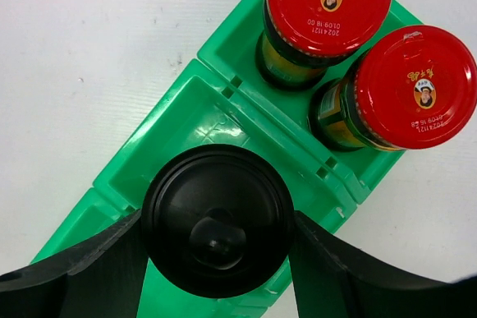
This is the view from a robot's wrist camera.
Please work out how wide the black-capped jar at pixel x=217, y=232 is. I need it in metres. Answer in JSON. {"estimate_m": 0.06}
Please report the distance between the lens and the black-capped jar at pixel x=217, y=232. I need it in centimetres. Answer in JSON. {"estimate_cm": 9}
